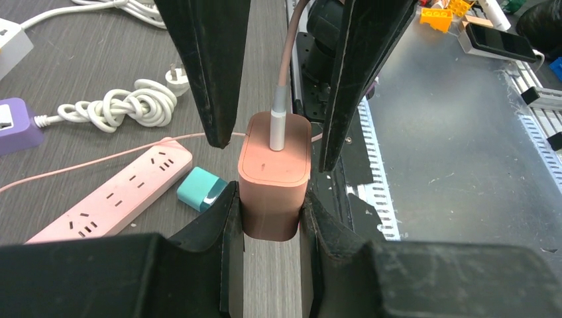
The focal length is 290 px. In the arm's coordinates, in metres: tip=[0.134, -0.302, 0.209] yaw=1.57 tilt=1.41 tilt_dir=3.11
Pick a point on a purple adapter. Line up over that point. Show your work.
Purple adapter: at (20, 132)
Spot straight below the gripper: (274, 195)
Error right in the picture ≈ -0.249 m
Error up in the picture ≈ 0.121 m
Picture right, in the arm's axes = (cos(yaw), sin(yaw)) = (cos(1.57), sin(1.57)) = (0.001, 1.000)
Picture up, in the arm's axes = (-sin(yaw), cos(yaw)) = (-1.000, 0.001)
Move = error right × picture right + error up × picture up = -0.249 × (0.001, 1.000) + 0.121 × (-1.000, 0.001) = (-0.121, -0.249) m
Target = tip + move = (0.134, -0.302) + (-0.121, -0.249) = (0.013, -0.551) m
Distance to move = √((-0.121)² + (-0.249)²) = 0.277 m
Lined up before moving (within 0.02 m)? 0.277 ≥ 0.02, so no
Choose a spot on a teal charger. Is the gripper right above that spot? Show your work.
Teal charger: at (201, 187)
Spot straight below the gripper: (274, 195)
Error right in the picture ≈ -0.053 m
Error up in the picture ≈ 0.080 m
Picture right, in the arm's axes = (cos(yaw), sin(yaw)) = (cos(1.57), sin(1.57)) = (0.001, 1.000)
Picture up, in the arm's axes = (-sin(yaw), cos(yaw)) = (-1.000, 0.001)
Move = error right × picture right + error up × picture up = -0.053 × (0.001, 1.000) + 0.080 × (-1.000, 0.001) = (-0.080, -0.053) m
Target = tip + move = (0.134, -0.302) + (-0.080, -0.053) = (0.054, -0.355) m
Distance to move = √((-0.080)² + (-0.053)²) = 0.096 m
Lined up (within 0.02 m)? 0.096 ≥ 0.02, so no
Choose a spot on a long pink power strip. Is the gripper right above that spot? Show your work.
Long pink power strip: at (96, 218)
Spot straight below the gripper: (274, 195)
Error right in the picture ≈ -0.149 m
Error up in the picture ≈ 0.034 m, ignoring height (the point only appears below the landing spot because of the viewpoint)
Picture right, in the arm's axes = (cos(yaw), sin(yaw)) = (cos(1.57), sin(1.57)) = (0.001, 1.000)
Picture up, in the arm's axes = (-sin(yaw), cos(yaw)) = (-1.000, 0.001)
Move = error right × picture right + error up × picture up = -0.149 × (0.001, 1.000) + 0.034 × (-1.000, 0.001) = (-0.034, -0.149) m
Target = tip + move = (0.134, -0.302) + (-0.034, -0.149) = (0.100, -0.451) m
Distance to move = √((-0.034)² + (-0.149)²) = 0.153 m
Lined up (within 0.02 m)? 0.153 ≥ 0.02, so no
